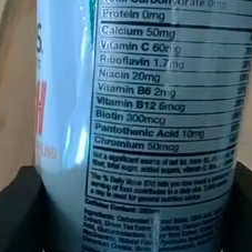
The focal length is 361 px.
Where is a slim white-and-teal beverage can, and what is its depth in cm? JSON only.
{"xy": [152, 108], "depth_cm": 7.6}
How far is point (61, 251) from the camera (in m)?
0.087
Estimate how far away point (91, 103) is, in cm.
7.9
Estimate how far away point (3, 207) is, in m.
0.076
